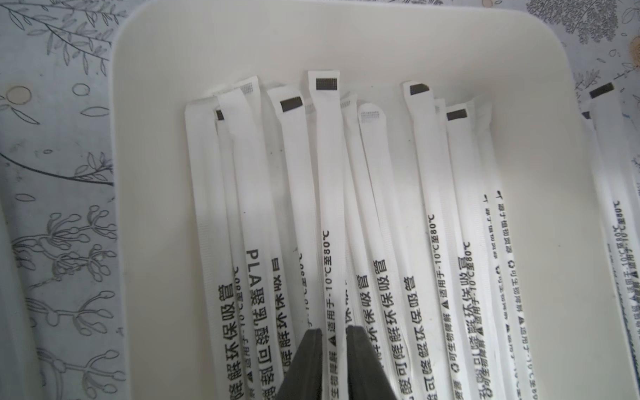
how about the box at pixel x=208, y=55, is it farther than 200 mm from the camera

No.

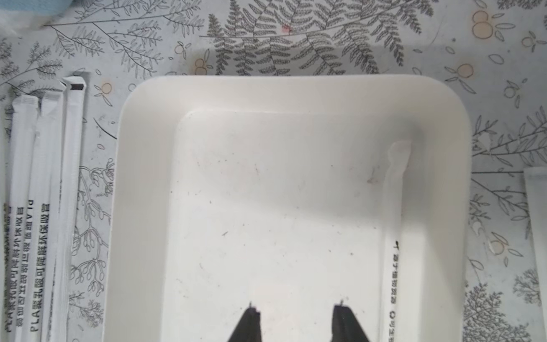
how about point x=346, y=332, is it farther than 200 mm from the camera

No.

